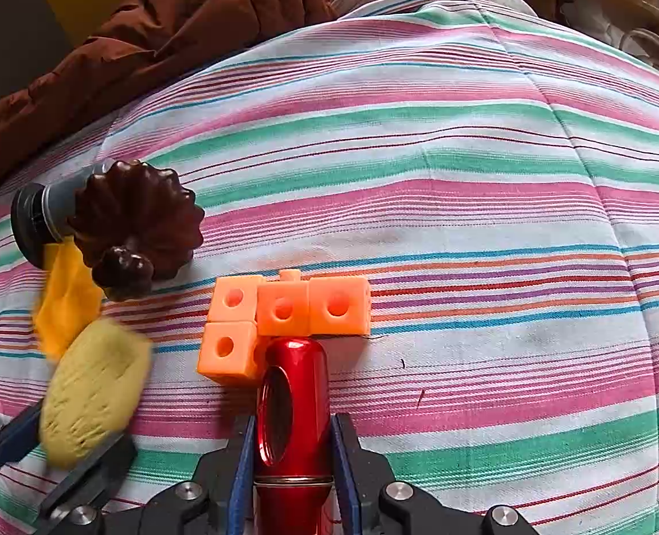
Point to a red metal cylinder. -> (291,435)
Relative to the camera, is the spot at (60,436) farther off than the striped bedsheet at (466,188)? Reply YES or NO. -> NO.
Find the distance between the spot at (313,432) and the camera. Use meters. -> ~0.098m.
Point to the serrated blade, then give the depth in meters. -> Can't see any serrated blade.
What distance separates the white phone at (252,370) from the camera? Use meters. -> Not found.
